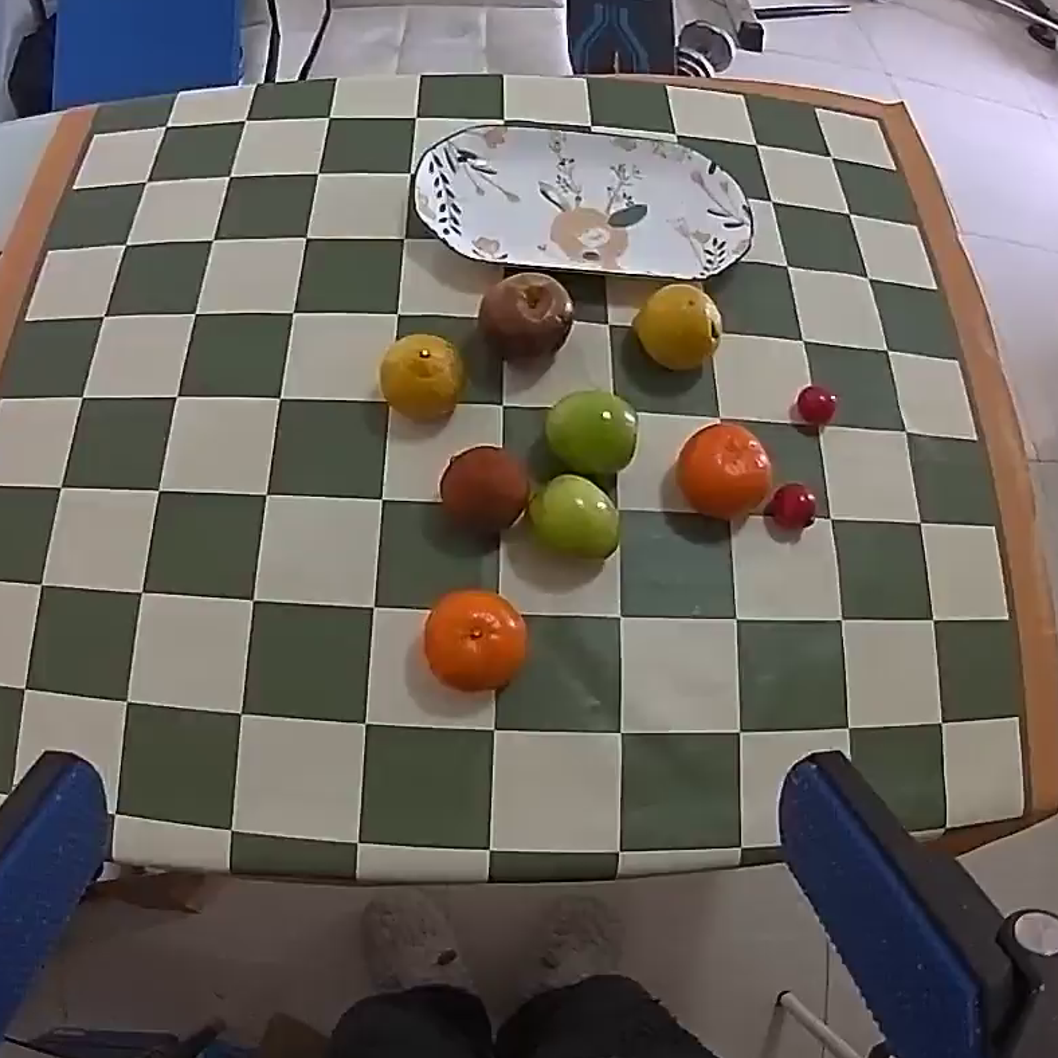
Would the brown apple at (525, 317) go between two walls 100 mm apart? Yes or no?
Yes.
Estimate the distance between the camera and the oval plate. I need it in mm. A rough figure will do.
649
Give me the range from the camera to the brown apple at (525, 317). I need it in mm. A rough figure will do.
550
